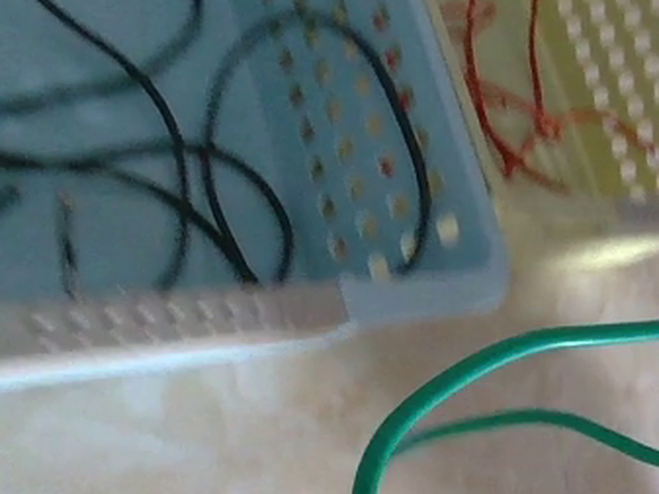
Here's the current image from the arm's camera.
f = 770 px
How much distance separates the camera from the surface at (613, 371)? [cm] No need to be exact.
37 cm.

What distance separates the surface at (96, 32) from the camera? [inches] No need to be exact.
11 in.

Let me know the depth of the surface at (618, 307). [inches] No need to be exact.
16 in.

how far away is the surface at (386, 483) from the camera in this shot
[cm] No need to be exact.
27 cm.

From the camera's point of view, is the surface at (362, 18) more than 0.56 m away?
No.

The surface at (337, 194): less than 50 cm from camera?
Yes.

